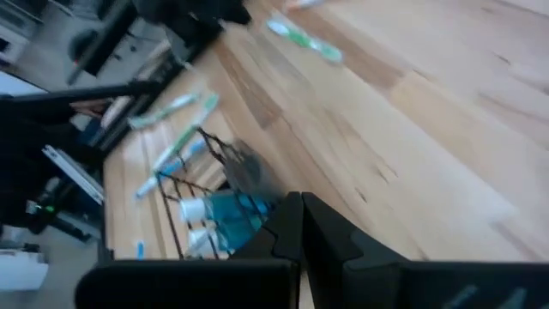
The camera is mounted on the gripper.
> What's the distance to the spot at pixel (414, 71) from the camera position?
0.281 metres
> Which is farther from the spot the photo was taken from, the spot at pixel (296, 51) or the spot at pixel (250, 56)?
the spot at pixel (250, 56)
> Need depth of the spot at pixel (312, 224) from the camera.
0.083 metres
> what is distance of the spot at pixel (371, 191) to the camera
0.263 metres
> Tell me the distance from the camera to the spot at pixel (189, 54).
0.544 metres
